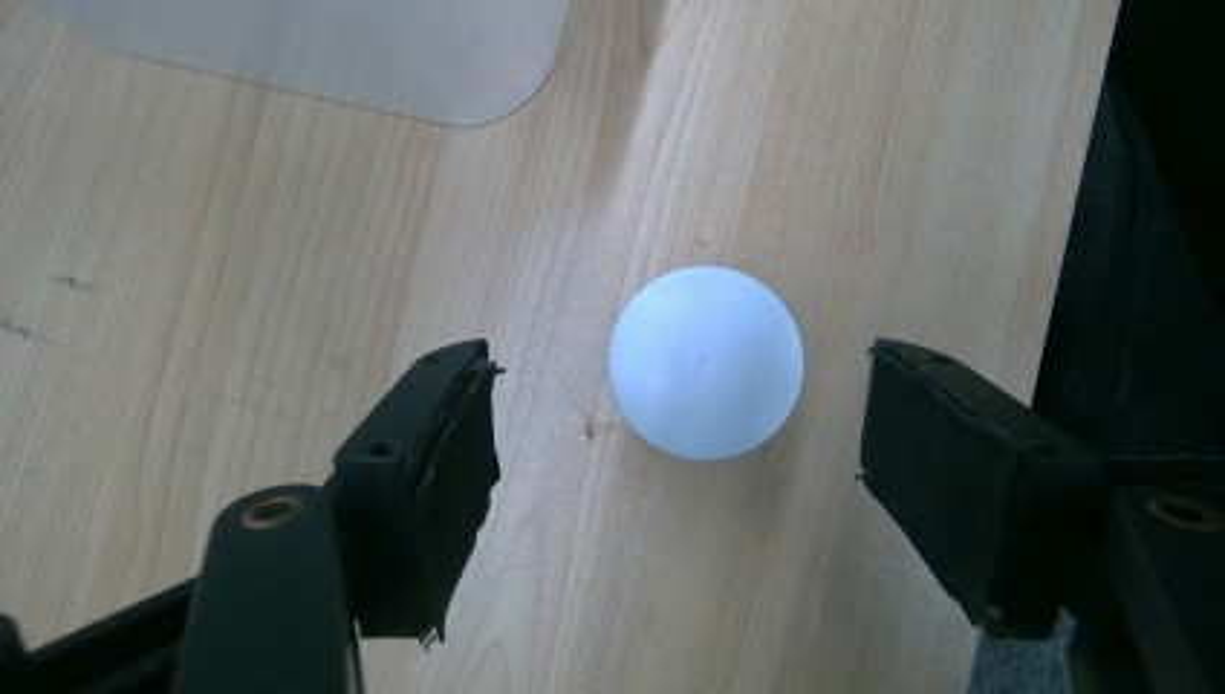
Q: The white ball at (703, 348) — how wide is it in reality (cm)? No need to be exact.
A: 4
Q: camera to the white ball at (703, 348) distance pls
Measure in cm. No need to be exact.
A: 13
